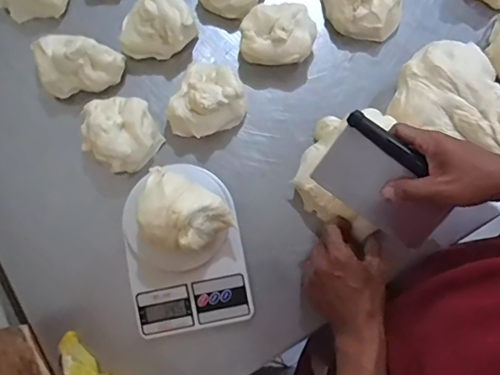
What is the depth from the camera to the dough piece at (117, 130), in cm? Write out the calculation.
Opposite edges: (82, 136), (164, 136)
True size across the view: about 11.1 cm
Apparent size = 164 - 82 = 82 px
Focal length: about 430 px
Depth = focal length * true size / apparent size = 430 * 11.1 / 82 = 58.2 cm
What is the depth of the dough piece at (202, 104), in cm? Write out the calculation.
Opposite edges: (167, 108), (246, 108)
True size across the view: about 10.9 cm
Apparent size = 246 - 167 = 79 px
Depth = focal length * true size / apparent size = 430 * 10.9 / 79 = 59.3 cm
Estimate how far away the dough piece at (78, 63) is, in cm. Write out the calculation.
Opposite edges: (35, 65), (125, 65)
True size across the view: about 12.5 cm
Apparent size = 125 - 35 = 90 px
Depth = focal length * true size / apparent size = 430 * 12.5 / 90 = 59.7 cm
